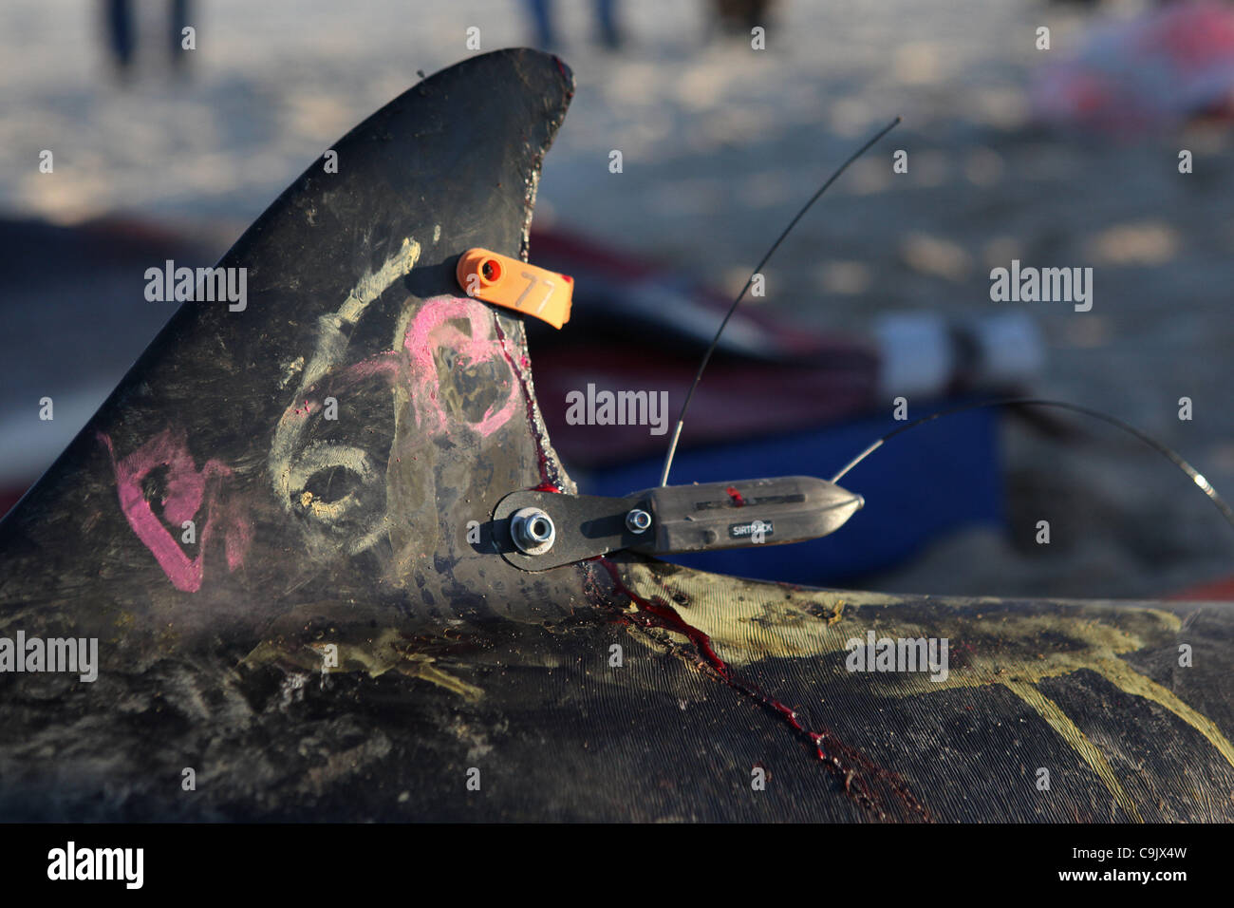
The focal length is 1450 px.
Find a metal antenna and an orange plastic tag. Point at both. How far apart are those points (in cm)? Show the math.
Metal antenna: at (747, 287), depth ≈ 47.8 cm
Orange plastic tag: at (516, 286), depth ≈ 45.6 cm
Difference across the image ≈ 7.5 cm
Depth difference = 47.8 − 45.6 = 2.2 cm
Straight-line distance = √(difference across the image² + depth difference²) = √(7.5² + 2.2²) = 7.8 cm
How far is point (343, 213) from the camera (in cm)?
44.0
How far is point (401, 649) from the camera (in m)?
0.44
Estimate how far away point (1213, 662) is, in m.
0.48
